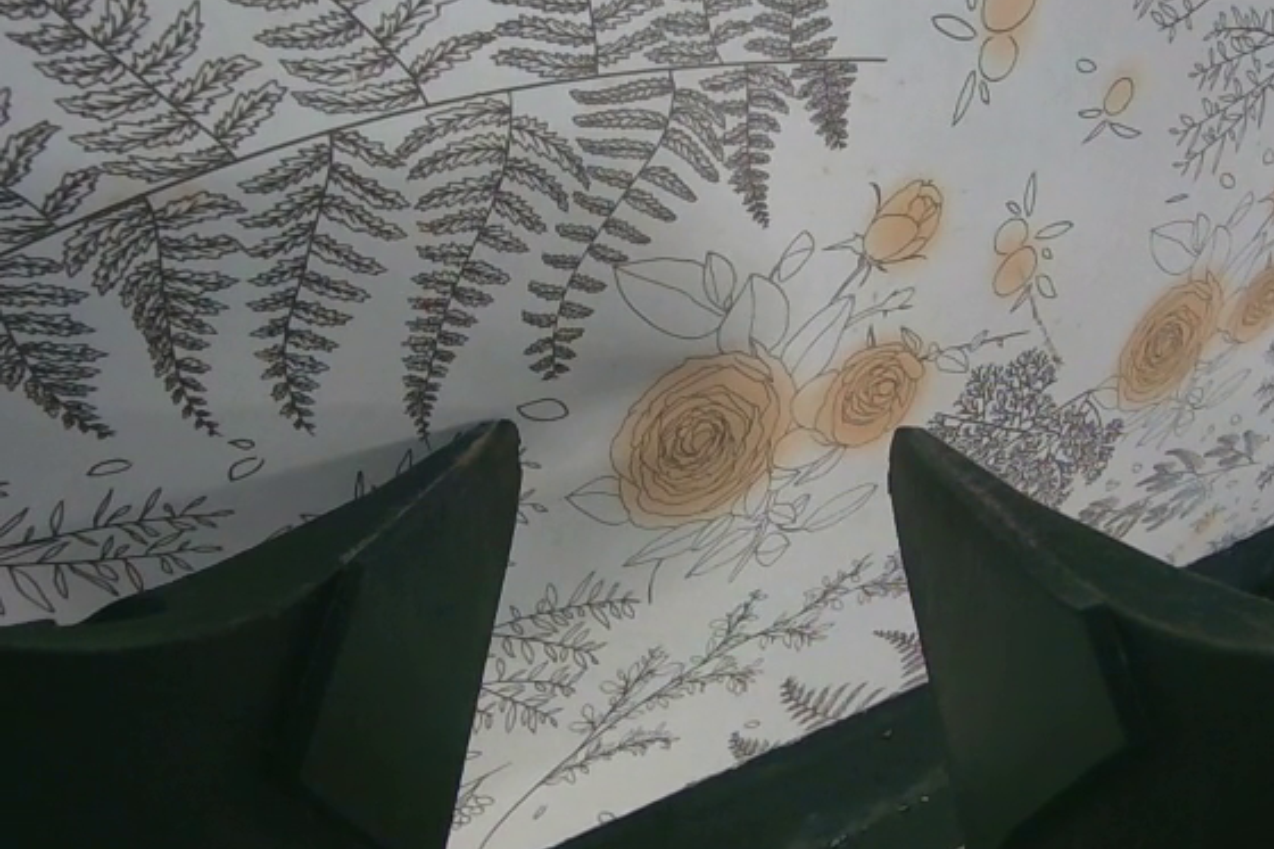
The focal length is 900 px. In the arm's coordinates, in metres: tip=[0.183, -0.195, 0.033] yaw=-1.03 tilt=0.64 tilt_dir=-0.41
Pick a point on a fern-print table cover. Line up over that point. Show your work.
Fern-print table cover: pixel (715, 133)
Where the gripper would land: (652, 393)
Offset right in the image ≈ 0.013 m
Offset up in the image ≈ 0.047 m
Image right, in the arm's axes = (cos(yaw), sin(yaw)) = (cos(-1.03), sin(-1.03)) = (0.515, -0.857)
Image up, in the arm's axes = (-sin(yaw), cos(yaw)) = (0.857, 0.515)
Move = offset right × image right + offset up × image up = 0.013 × (0.515, -0.857) + 0.047 × (0.857, 0.515) = (0.047, 0.013) m
Target = tip + move = (0.183, -0.195) + (0.047, 0.013) = (0.230, -0.182) m
Distance to move = √(0.047² + 0.013²) = 0.049 m
Lined up before moving (within 0.02 m)? 0.049 ≥ 0.02, so no
